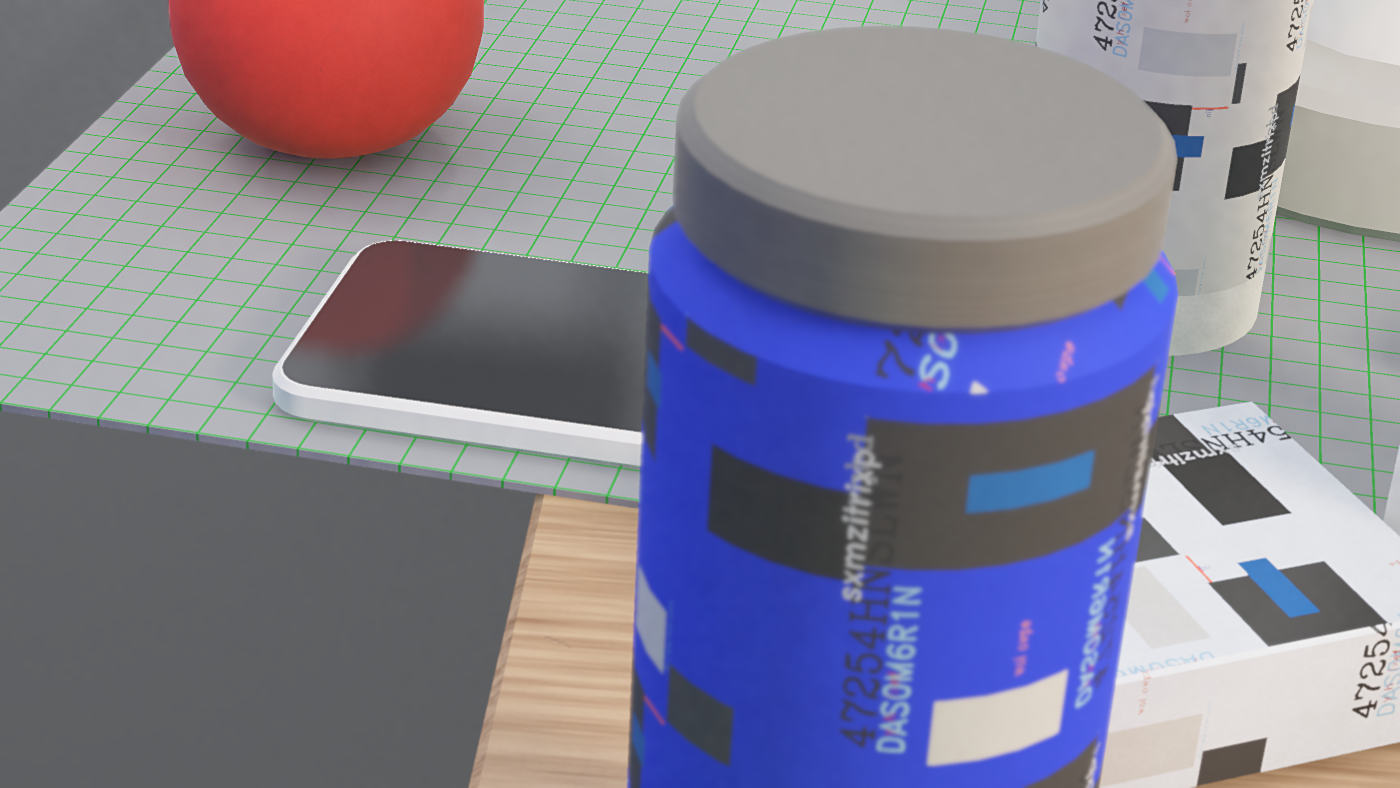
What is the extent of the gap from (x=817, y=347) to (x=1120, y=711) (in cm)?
14.6

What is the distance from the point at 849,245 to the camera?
0.283 m

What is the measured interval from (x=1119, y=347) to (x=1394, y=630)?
0.506ft

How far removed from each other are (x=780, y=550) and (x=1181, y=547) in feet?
0.527

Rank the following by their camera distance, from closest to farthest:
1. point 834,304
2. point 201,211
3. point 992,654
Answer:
point 834,304, point 992,654, point 201,211

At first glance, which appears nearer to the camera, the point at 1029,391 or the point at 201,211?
the point at 1029,391

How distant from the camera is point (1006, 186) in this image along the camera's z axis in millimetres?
289

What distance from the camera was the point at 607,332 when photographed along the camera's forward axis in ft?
1.780

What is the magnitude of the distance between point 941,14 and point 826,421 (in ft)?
1.514

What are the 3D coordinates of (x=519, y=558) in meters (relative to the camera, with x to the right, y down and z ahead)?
(-0.132, 0.120, 1.853)

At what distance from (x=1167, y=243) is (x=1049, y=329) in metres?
0.264

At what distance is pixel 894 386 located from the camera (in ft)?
0.945

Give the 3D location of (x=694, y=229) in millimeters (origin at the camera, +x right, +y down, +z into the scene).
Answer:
(-1, -20, 301)

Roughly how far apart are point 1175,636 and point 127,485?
5.177 ft

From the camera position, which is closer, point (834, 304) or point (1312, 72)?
point (834, 304)

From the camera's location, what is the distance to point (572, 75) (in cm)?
68.4

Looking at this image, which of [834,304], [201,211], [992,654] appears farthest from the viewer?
[201,211]

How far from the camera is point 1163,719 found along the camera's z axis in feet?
1.372

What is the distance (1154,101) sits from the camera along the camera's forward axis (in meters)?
0.533

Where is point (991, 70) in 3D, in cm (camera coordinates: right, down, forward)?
(3.7, -4.1, 31.9)

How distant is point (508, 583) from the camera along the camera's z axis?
5.987 ft

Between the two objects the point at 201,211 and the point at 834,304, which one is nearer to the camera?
the point at 834,304

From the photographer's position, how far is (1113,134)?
0.996ft
